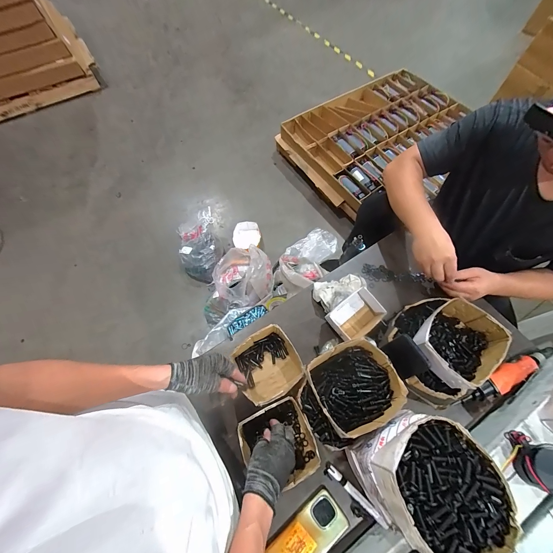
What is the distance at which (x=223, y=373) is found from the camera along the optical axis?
1.656ft

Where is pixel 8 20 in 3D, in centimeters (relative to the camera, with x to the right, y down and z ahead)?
(-144.9, -138.6, 144.5)

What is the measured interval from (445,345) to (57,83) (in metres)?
2.69

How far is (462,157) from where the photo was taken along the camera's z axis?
72.3cm

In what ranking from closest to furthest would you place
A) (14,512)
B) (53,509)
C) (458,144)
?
(14,512) < (53,509) < (458,144)

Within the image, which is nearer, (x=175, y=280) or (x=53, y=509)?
(x=53, y=509)

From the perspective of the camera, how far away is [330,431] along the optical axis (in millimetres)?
532

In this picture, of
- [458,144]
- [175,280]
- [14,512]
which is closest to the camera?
[14,512]

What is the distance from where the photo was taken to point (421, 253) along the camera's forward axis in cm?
65.3

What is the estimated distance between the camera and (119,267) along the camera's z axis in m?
1.55

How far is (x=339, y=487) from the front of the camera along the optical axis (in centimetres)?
54.5

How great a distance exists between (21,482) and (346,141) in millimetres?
1894

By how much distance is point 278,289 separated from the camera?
1.36 metres

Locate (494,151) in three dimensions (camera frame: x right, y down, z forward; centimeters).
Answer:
(55.2, -31.8, 66.9)

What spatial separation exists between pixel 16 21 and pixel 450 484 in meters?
2.60

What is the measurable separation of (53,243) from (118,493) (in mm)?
1777

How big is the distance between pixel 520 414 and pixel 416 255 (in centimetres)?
40.1

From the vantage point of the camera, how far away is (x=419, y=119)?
1691 millimetres

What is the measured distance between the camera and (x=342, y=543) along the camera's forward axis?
513mm

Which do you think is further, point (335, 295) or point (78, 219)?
point (78, 219)

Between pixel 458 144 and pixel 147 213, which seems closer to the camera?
pixel 458 144

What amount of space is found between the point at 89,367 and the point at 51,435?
0.15m

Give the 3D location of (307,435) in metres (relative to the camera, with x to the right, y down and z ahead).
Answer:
(0.070, 0.356, 0.592)
